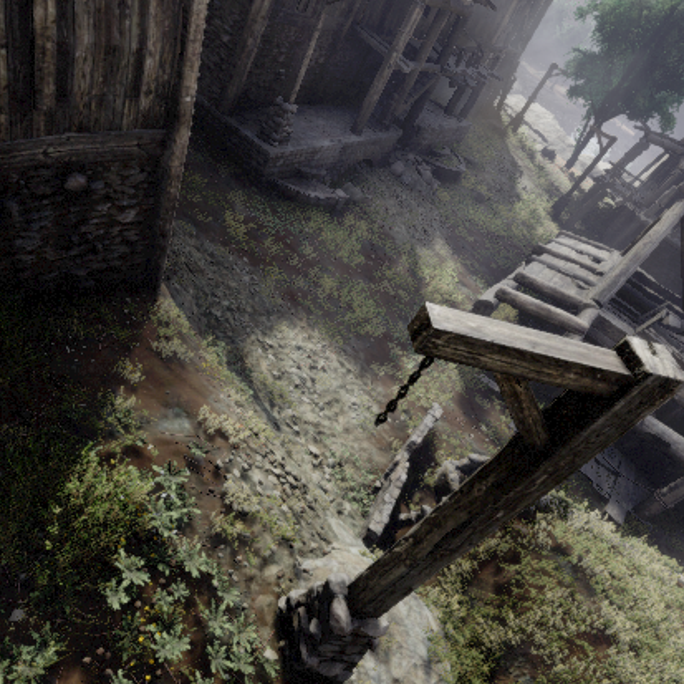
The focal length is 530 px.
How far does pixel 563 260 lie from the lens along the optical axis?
2083 cm

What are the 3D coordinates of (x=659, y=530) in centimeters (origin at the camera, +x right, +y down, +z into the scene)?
(867, 524, 1589)

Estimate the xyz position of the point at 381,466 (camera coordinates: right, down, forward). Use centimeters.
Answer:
(80, 273, 1183)

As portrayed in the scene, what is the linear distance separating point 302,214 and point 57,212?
10.5 m

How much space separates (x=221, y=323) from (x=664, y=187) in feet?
93.0

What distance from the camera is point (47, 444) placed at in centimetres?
584

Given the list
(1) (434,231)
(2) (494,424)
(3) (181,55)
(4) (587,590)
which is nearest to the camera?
(3) (181,55)

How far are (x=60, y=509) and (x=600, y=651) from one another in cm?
682

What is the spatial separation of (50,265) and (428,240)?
15.8 m

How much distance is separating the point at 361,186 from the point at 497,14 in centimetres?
1568

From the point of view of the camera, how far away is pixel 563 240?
2383cm

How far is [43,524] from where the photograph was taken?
5.37 meters

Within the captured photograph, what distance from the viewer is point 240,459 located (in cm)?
742

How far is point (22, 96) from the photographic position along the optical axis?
540 cm

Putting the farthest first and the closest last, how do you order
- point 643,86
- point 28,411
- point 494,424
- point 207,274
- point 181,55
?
1. point 643,86
2. point 494,424
3. point 207,274
4. point 181,55
5. point 28,411

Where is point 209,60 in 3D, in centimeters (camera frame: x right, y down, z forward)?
(-404, -846, 1556)

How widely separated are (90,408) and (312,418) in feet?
19.1

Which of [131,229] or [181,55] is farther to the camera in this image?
[131,229]

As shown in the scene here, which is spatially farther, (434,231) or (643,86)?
(643,86)

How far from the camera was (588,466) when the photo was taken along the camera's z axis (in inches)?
632

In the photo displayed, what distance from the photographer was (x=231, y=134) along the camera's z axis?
15831mm

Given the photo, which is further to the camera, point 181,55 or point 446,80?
point 446,80

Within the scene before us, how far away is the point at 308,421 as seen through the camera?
11.5 m
